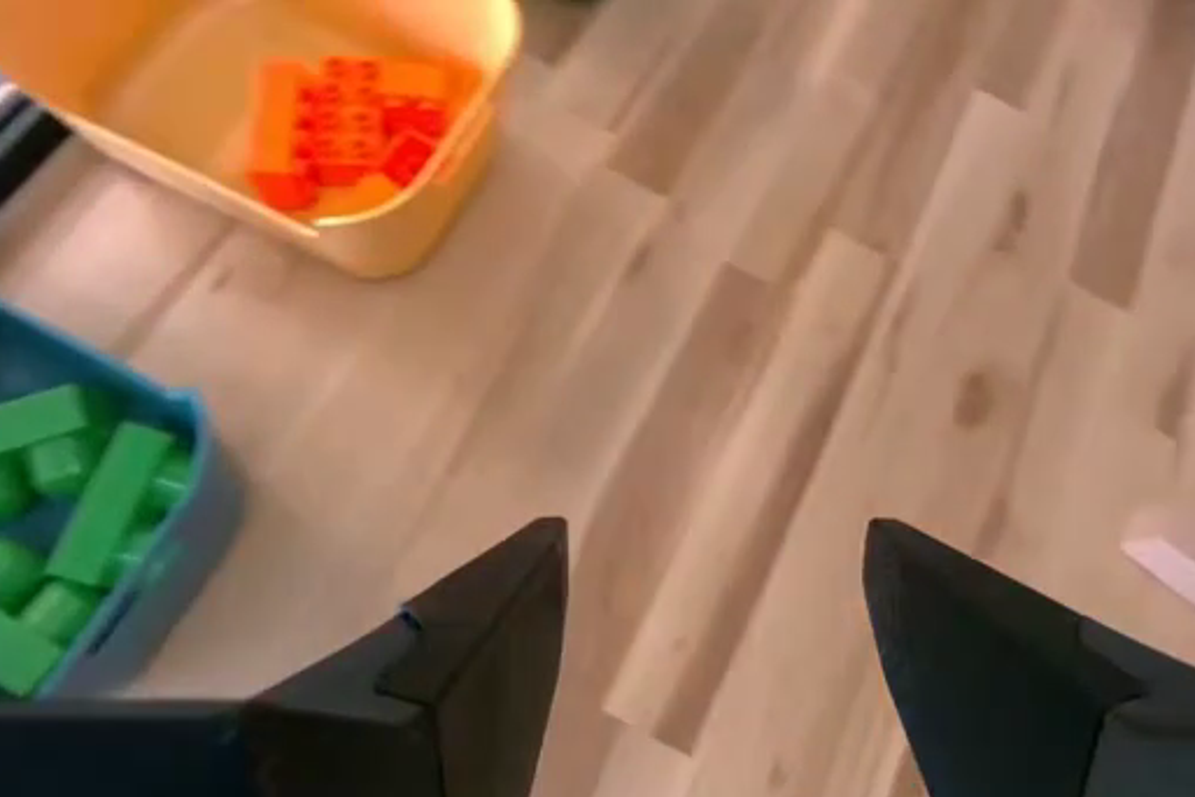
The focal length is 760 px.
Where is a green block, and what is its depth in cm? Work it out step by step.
Location: (108, 504)
Endpoints: (72, 580), (148, 428)
Size in pixels = √((148 - 72)² + (580 - 428)²) = 170 px
Physical size ≈ 6.3 cm
Depth = focal length × physical size / size in pixels = 760 × 6.3 / 170 = 28.2 cm
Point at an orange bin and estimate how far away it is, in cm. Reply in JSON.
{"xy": [138, 66], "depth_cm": 38.1}
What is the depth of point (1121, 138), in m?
0.473
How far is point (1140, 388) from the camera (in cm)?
41.9
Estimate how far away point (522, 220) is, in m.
0.396
